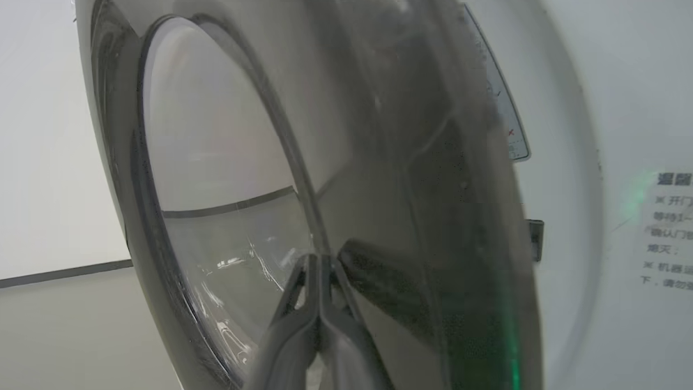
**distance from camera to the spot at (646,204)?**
I'd estimate 0.118 m.

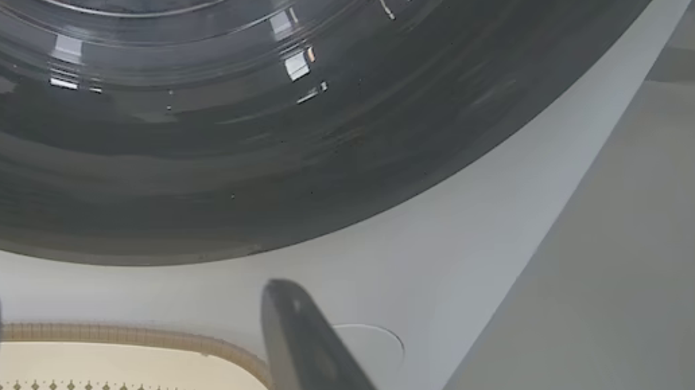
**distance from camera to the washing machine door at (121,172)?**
I'd estimate 0.301 m.

